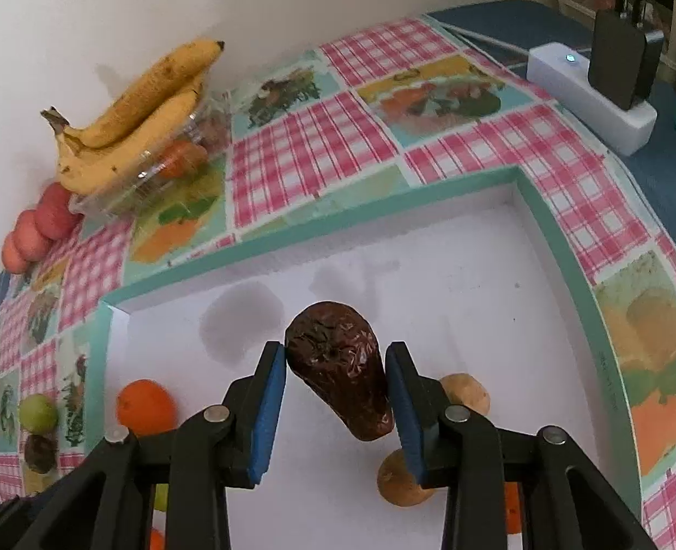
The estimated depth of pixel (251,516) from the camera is 14 centimeters.
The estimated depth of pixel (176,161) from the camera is 26 centimeters.
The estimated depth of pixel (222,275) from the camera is 20 centimeters.
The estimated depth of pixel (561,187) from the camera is 16 centimeters.
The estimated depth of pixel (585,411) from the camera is 11 centimeters.
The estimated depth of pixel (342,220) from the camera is 17 centimeters.
